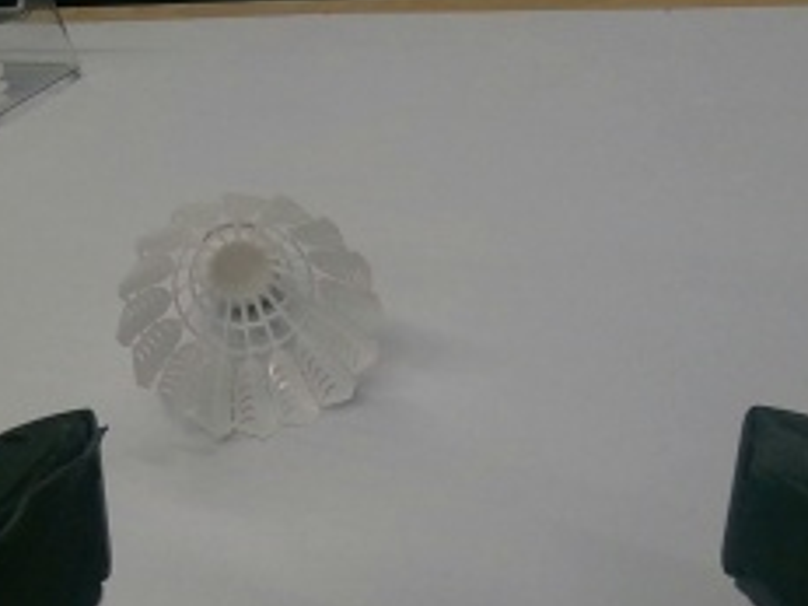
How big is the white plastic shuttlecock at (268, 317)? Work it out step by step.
Actual size ≈ 6.4 cm
Edges: (124, 317), (379, 317)
Size in the image = 379 - 124 = 255 px
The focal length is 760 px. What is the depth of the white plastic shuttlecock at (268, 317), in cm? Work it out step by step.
Distance = focal length * actual size / size in the image = 760 * 6.4 / 255 = 19.1 cm
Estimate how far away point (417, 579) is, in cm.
16.2
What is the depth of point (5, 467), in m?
0.079
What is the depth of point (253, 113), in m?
0.371
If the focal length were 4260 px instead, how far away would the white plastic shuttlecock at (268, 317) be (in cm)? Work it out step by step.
Distance = focal length * actual size / size in the image = 4260 * 6.4 / 255 = 106.9 cm
